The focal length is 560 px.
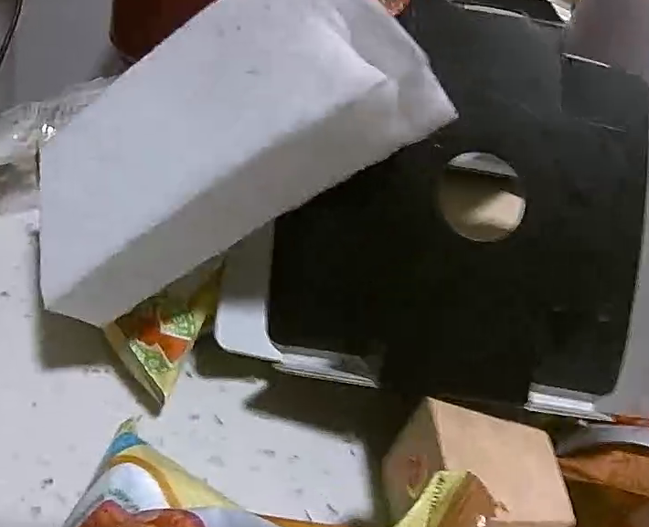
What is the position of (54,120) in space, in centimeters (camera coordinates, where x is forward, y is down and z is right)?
(20.5, -6.3, -10.4)

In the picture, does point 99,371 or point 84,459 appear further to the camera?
point 99,371

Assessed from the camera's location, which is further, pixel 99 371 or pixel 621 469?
pixel 99 371

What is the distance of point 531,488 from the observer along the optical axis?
117 mm

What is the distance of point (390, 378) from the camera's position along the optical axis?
13.1 cm

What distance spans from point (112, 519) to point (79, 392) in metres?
0.064

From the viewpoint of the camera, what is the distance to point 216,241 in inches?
4.65

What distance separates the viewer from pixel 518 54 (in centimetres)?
12.3

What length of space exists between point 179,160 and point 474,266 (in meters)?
0.069

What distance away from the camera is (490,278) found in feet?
0.414

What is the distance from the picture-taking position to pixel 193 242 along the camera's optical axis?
118mm

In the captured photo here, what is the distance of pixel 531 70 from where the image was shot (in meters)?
0.123

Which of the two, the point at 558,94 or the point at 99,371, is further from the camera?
the point at 99,371

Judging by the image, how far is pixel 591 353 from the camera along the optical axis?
0.431 ft

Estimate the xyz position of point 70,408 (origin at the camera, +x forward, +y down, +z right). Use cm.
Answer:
(13.7, 3.8, -6.8)

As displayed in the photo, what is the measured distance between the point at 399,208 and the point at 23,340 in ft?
0.376

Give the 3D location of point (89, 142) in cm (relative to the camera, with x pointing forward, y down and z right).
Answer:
(13.7, -3.4, -5.9)

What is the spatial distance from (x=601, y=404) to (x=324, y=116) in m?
0.100

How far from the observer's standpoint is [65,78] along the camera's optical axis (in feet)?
1.791

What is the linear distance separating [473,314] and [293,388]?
0.063 meters
